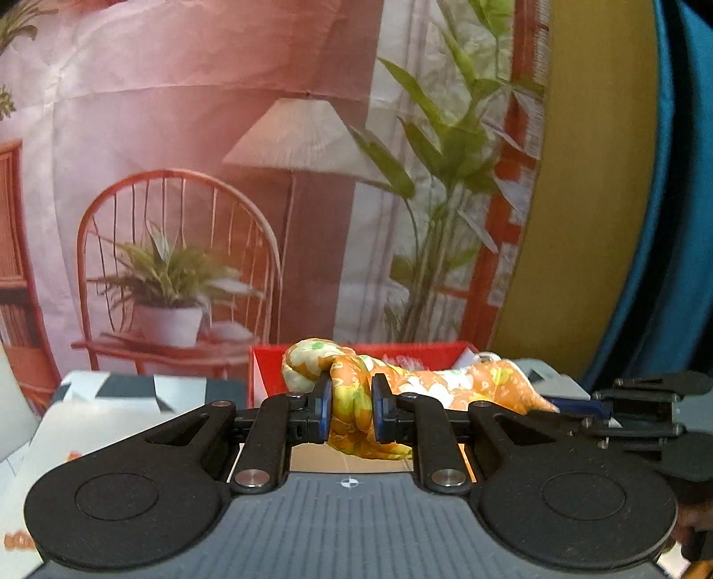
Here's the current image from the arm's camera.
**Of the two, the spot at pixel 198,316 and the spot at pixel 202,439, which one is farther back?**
spot at pixel 198,316

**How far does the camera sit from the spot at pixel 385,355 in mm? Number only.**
425

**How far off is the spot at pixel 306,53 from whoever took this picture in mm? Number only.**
424

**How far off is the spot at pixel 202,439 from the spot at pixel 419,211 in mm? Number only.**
577

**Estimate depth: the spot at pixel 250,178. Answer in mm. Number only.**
501

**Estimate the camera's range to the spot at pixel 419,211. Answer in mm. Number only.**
587

